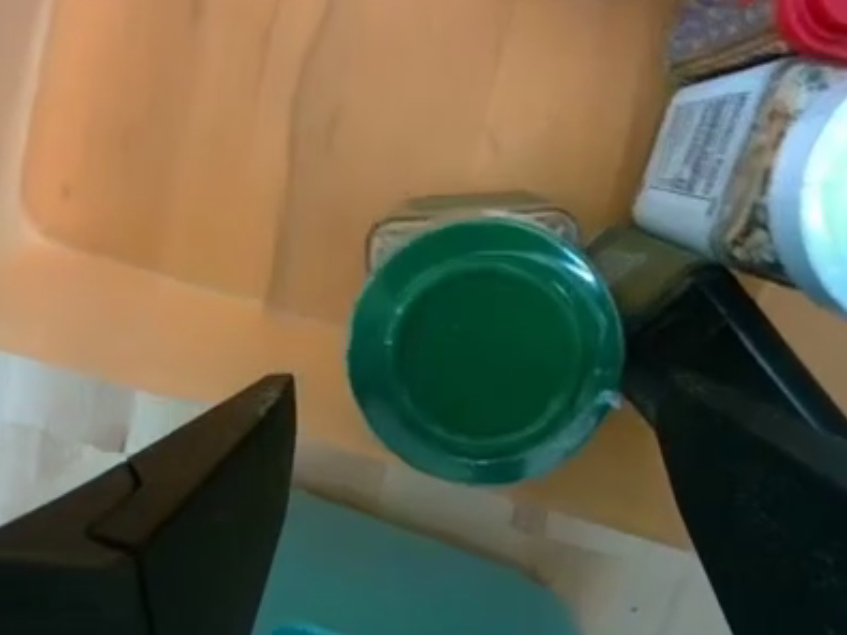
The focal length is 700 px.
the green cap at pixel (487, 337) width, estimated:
4.3 centimetres
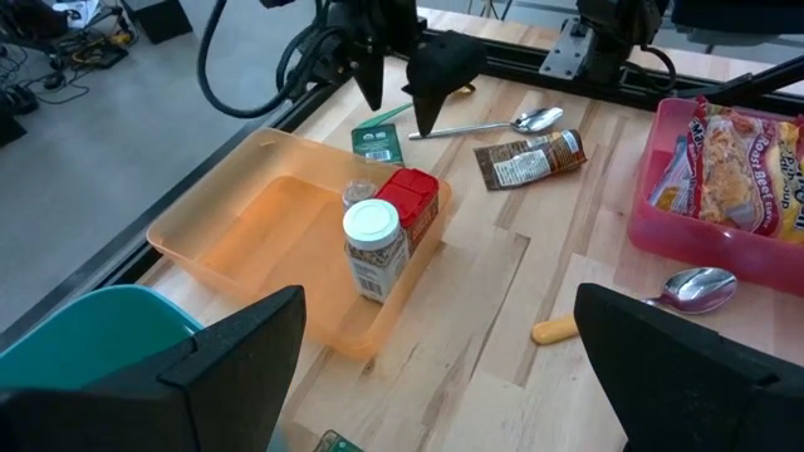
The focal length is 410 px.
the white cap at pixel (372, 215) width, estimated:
4.3 centimetres
